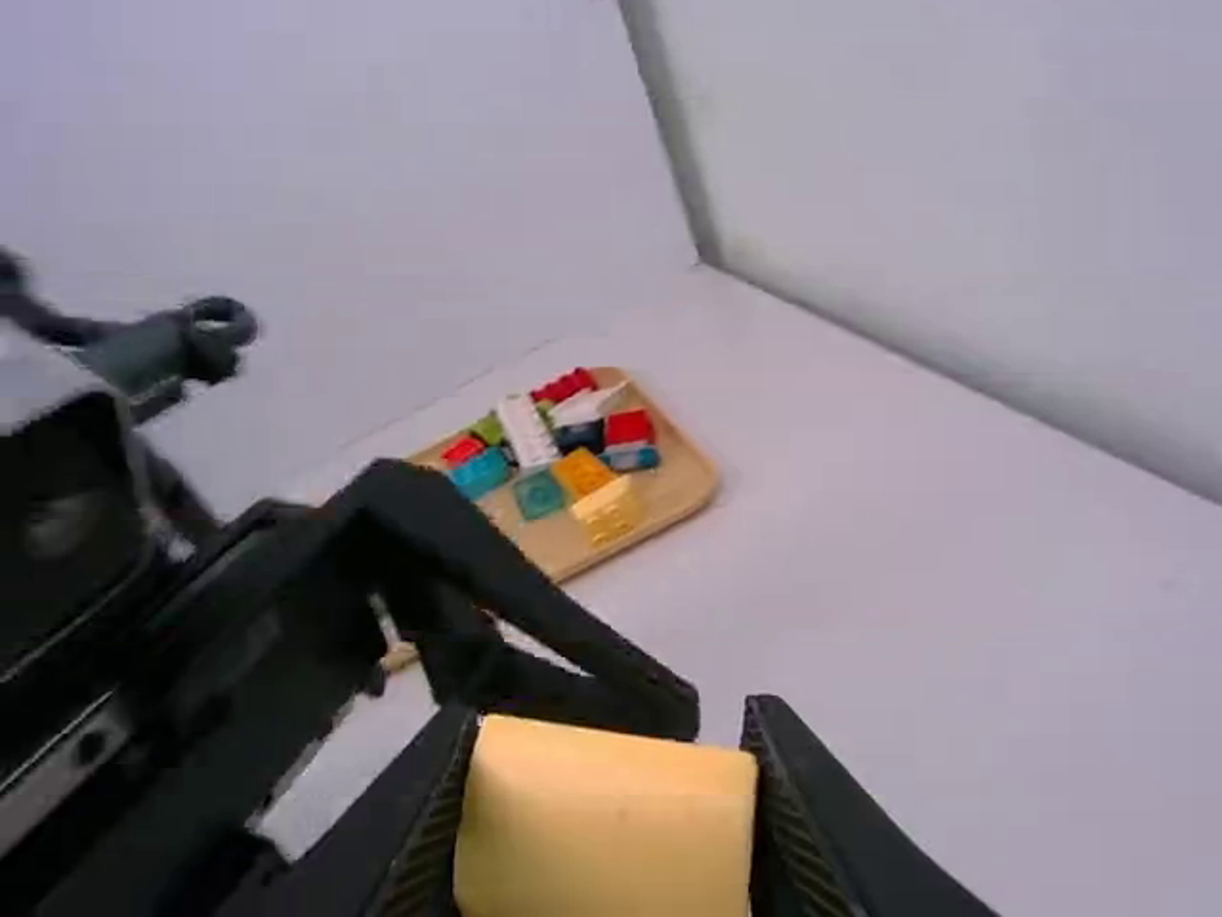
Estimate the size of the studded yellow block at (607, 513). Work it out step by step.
True size ≈ 4.2 cm
Endpoints: (585, 527), (636, 497)
Size in pixels = √((636 - 585)² + (527 - 497)²) = 59 px
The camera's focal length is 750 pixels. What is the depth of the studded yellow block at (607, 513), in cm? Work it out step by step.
Depth = focal length · true size / size in pixels = 750 · 4.2 / 59 = 53.4 cm
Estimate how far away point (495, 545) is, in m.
0.161
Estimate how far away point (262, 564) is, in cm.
14.9
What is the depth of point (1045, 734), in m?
0.325
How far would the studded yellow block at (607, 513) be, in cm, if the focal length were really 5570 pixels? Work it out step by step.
Depth = focal length · true size / size in pixels = 5570 · 4.2 / 59 = 396.5 cm
